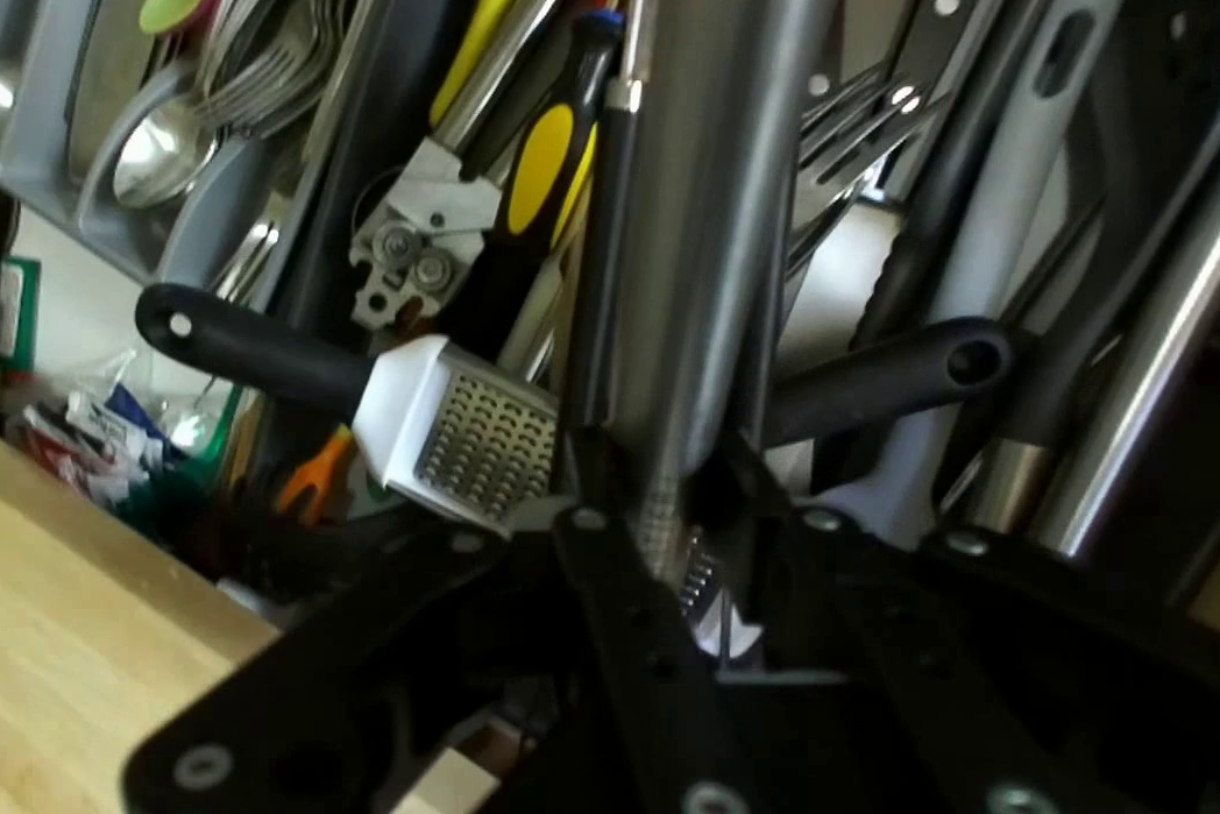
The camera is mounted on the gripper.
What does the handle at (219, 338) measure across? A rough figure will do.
Best guess: 26 millimeters.
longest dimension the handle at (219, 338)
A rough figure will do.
About 87 millimeters.
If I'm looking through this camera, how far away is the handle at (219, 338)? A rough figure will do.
Roughly 311 millimeters from the viewpoint.
